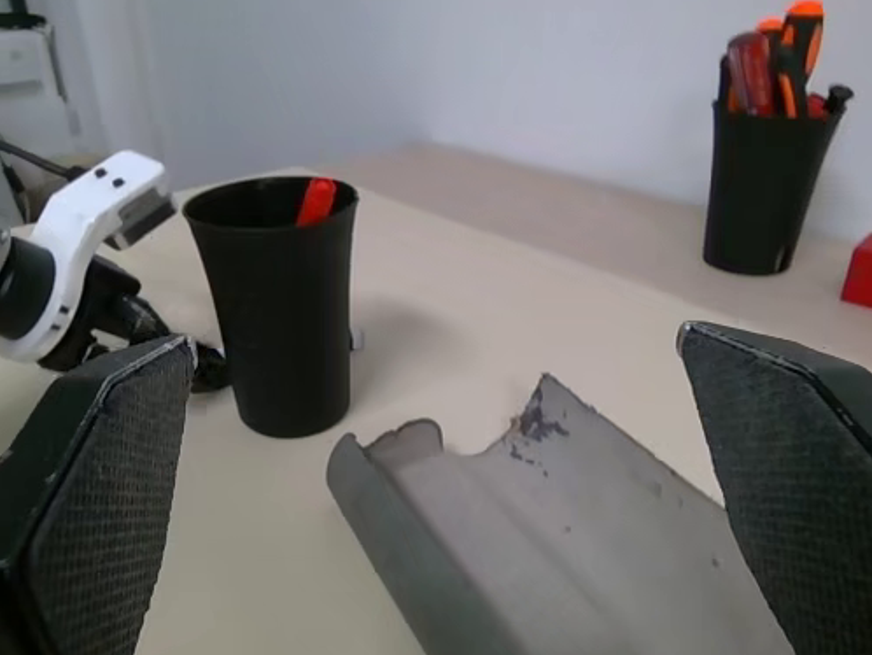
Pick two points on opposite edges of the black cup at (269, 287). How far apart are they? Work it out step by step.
True size ~ 12.7 cm
Edge pixels: (269, 177), (269, 435)
Apparent size = 435 - 177 = 258 px
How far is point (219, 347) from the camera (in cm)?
41.4
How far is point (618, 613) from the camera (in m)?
0.231
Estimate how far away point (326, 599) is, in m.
0.242
